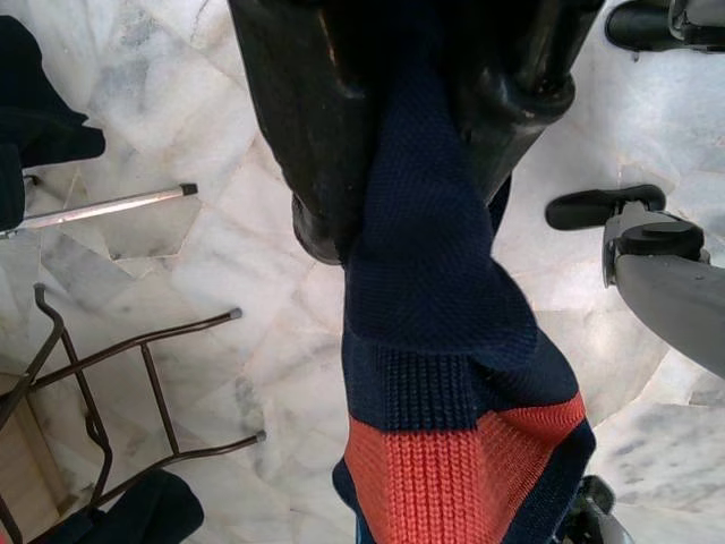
**Depth of the navy knit fabric at [454, 374] from the viewer (millimetres)? Leave out the unit.**
62

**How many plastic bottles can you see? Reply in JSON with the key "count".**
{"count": 0}

**Find the real distance, not the image one, between the navy knit fabric at [454, 374] and the spot at pixel [688, 442]. [millimetres] Leave out the unit.**
1151

**From the camera, how far is the spot at pixel [224, 81] (millimetres)? Leave out the unit.**
848

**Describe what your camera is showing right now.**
Your black gripper is holding a knitted navy and orange-red fabric item above a pale marble-patterned floor, with metal furniture legs on the left and grey and black chair-like bases on the right.

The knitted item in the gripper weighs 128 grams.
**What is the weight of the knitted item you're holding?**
The knitted item weighs 128 grams.

**Depth estimate for the spot at pixel [680, 111], please. [millimetres] Leave out the unit.**
685

